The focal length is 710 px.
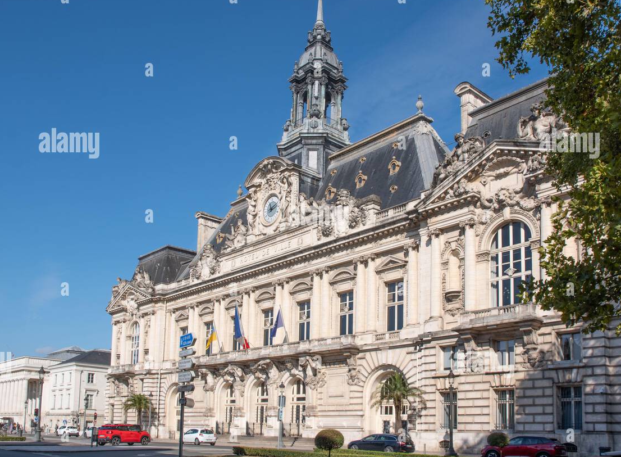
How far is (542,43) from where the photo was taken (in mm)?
20320

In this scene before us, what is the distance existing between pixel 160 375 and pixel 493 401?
1511 inches

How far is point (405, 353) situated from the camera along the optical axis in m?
41.6

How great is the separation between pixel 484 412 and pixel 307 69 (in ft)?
119

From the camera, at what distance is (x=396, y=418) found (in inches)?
1634

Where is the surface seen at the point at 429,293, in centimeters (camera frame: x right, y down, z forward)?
(688, 372, 4058)

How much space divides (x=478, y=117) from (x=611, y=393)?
734 inches

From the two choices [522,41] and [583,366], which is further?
[583,366]

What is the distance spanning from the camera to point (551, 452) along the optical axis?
28061 mm

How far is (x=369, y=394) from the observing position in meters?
43.9

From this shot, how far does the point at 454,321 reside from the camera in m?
38.5

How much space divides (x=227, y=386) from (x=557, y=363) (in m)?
31.3

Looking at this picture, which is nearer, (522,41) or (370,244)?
(522,41)

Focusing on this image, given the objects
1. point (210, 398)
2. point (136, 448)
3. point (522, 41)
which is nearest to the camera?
point (522, 41)

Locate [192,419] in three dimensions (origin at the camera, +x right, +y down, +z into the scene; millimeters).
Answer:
(-10094, 16305, 60110)

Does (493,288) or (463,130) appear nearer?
(493,288)

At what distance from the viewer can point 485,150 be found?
37.7 metres

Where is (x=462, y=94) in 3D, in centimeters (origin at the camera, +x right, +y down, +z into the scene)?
(967, -847, 4486)

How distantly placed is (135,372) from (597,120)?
5907 cm

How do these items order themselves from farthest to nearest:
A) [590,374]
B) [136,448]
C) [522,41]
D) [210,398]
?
1. [210,398]
2. [136,448]
3. [590,374]
4. [522,41]

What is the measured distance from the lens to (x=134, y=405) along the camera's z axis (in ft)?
211

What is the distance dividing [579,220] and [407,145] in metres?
32.1

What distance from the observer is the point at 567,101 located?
1987 centimetres
